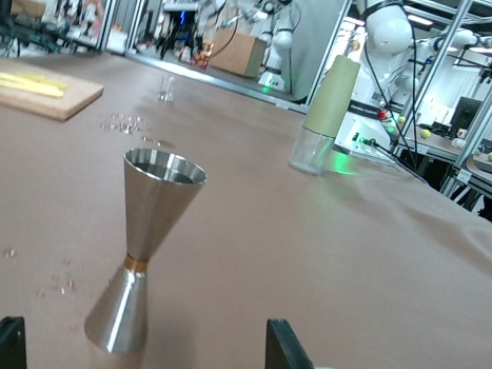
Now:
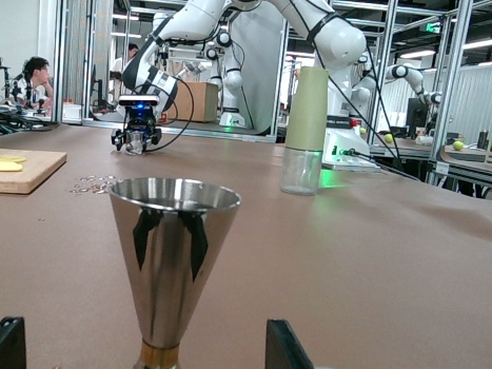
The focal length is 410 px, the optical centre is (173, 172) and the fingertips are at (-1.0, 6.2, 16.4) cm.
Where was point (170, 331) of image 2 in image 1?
[144, 247]
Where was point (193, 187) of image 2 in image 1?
[180, 161]
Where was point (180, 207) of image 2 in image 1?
[168, 174]
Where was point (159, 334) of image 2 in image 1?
[137, 247]
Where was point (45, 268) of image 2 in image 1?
[70, 188]
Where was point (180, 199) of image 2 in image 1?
[170, 168]
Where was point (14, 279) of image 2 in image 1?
[45, 192]
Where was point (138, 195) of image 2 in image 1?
[142, 159]
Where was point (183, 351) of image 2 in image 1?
[153, 267]
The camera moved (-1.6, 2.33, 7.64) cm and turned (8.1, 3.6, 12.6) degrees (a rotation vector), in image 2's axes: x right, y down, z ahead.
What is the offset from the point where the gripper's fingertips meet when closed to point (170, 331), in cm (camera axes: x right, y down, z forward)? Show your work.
In image 1: (144, 247)
Lens distortion: small
Corrected for the turn = (144, 247) rotated by (-8.1, -3.6, -12.6) degrees = (141, 317)
Shift in x = 141 − 170 = -29 px
Pixels from centre = 141 − 173 = -32 px
Depth = (focal length × move right − pixels from centre × move ahead) ÷ shift = (410 × (-1.6) − (-32) × 7.64) ÷ (-29) = (-656 − (-244.48)) ÷ (-29) = -411.52 ÷ (-29) = 14.2 cm
Right of the camera = (x − centre x) × depth ÷ focal length = (170 − 173) × 14.2 ÷ 410 = -0.1 cm
Down from the camera = (y − centre y) × depth ÷ focal length = (331 − 172) × 14.2 ÷ 410 = 5.5 cm
From the fingertips = (right, down, depth) − fingertips = (-0.1, 5.5, 14.2) − (-1.0, 6.2, 16.4) = (0.9, -0.7, -2.2) cm
Between the fingers? yes
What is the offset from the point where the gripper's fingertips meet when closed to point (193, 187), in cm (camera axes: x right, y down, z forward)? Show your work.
In image 1: (180, 161)
Lens distortion: small
Corrected for the turn = (180, 161) rotated by (-8.1, -3.6, -12.6) degrees = (158, 220)
Shift in x = 158 − 193 = -35 px
Pixels from centre = 158 − 173 = -15 px
Depth = (focal length × move right − pixels from centre × move ahead) ÷ shift = (410 × (-1.6) − (-15) × 7.64) ÷ (-35) = (-656 − (-114.6)) ÷ (-35) = -541.4 ÷ (-35) = 15.5 cm
Right of the camera = (x − centre x) × depth ÷ focal length = (193 − 173) × 15.5 ÷ 410 = 0.8 cm
Down from the camera = (y − centre y) × depth ÷ focal length = (187 − 172) × 15.5 ÷ 410 = 0.6 cm
From the fingertips = (right, down, depth) − fingertips = (0.8, 0.6, 15.5) − (-1.0, 6.2, 16.4) = (1.8, -5.6, -0.9) cm
Between the fingers? no
